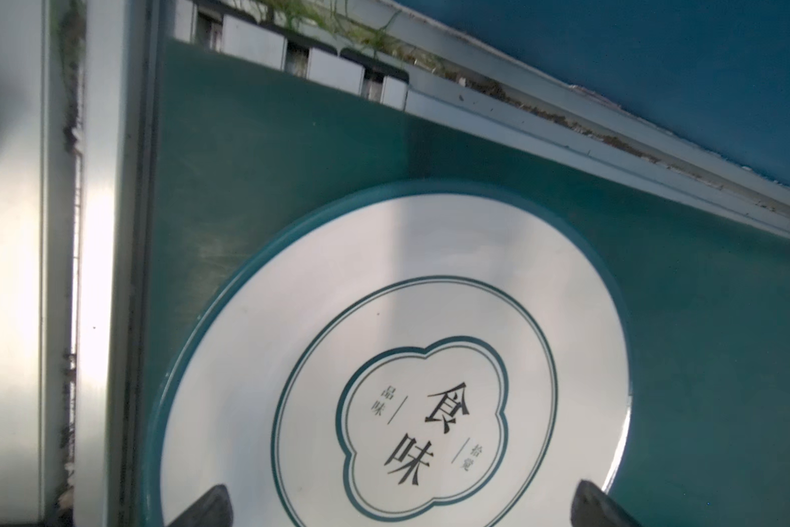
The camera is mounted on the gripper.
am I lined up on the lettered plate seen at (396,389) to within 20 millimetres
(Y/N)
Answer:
Y.
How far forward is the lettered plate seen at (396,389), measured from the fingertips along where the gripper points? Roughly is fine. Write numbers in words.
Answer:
Fifty-four millimetres.
